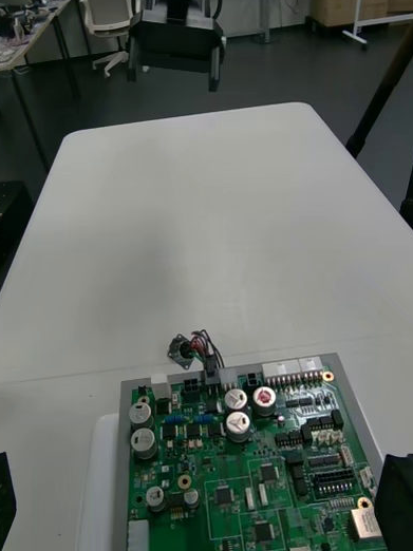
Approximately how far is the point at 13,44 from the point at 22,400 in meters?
2.45

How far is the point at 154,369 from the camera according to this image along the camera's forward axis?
1.785 feet

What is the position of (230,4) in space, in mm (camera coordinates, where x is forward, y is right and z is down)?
(4221, 253, -2826)

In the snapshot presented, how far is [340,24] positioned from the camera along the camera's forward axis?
4.12 metres

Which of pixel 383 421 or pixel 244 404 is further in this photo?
pixel 383 421

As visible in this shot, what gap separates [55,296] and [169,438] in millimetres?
420

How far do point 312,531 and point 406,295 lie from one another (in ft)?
1.41

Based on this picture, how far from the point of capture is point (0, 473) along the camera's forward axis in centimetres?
9.3

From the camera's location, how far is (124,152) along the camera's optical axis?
3.525 ft

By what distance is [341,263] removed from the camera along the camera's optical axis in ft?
2.22

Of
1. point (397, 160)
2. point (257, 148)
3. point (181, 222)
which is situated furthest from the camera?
point (397, 160)

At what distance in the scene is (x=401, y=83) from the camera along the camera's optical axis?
3.21 meters

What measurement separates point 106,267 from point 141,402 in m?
0.42

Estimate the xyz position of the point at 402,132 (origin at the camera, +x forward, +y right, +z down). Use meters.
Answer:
(2.624, 1.251, -0.914)

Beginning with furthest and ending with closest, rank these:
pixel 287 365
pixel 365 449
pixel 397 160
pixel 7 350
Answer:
pixel 397 160 → pixel 7 350 → pixel 287 365 → pixel 365 449

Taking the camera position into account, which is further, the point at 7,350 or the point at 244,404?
the point at 7,350

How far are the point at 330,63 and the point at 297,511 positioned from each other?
4097mm

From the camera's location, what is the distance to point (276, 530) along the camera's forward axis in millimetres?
273

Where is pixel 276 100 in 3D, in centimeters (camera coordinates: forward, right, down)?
(314.2, 53.3, -134.0)

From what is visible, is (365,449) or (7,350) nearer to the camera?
(365,449)

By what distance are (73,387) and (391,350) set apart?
1.351 ft

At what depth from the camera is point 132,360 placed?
0.56 metres

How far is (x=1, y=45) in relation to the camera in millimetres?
2306
